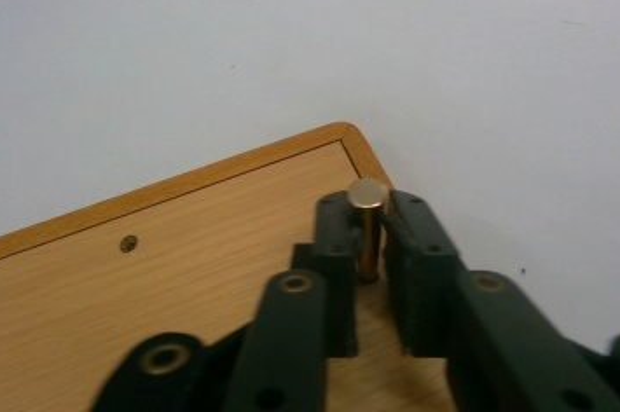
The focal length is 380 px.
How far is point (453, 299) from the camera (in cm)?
7.1
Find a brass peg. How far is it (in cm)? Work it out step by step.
Location: (365, 191)
Opposite edges: (367, 178), (367, 281)
Size in the image = 281 − 178 = 103 px
True size ≈ 2.6 cm
Distance from the camera = focal length × true size / size in the image = 380 × 2.6 / 103 = 9.6 cm
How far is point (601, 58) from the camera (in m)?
0.179
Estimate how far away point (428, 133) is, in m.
0.163
